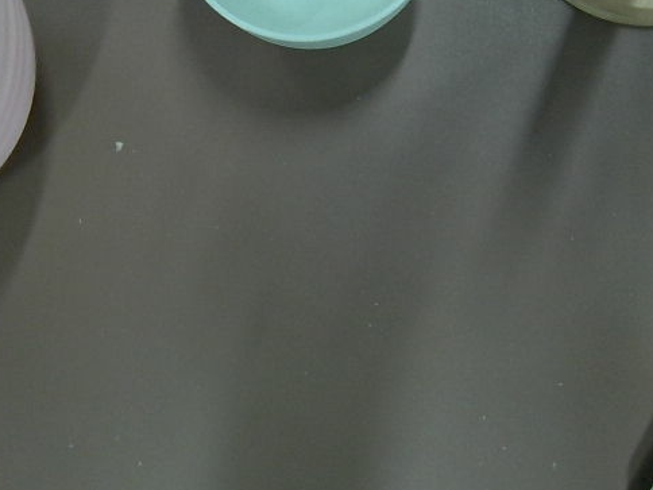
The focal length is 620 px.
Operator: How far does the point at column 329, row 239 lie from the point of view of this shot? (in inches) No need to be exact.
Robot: 14 inches
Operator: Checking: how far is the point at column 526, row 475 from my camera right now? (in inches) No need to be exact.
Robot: 13 inches
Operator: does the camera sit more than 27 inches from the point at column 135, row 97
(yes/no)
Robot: No
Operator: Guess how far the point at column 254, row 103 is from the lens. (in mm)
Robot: 358 millimetres
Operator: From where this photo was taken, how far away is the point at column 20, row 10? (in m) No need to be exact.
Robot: 0.31 metres
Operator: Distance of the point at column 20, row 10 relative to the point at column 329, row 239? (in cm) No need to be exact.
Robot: 19 centimetres
